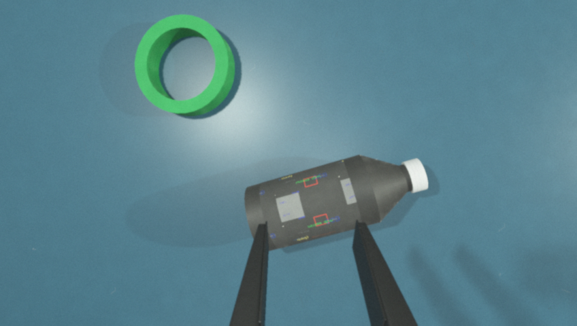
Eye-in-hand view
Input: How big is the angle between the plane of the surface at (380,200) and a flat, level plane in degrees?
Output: roughly 35 deg
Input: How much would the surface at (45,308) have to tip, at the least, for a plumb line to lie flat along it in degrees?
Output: roughly 90 deg
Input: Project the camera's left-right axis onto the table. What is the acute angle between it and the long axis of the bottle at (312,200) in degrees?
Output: roughly 16 deg
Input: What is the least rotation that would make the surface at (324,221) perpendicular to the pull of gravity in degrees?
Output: roughly 26 deg
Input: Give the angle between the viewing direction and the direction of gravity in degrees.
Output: roughly 7 deg
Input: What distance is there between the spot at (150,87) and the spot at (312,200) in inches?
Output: roughly 8.3 inches
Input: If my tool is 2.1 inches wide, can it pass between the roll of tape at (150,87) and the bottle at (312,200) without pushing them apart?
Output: yes
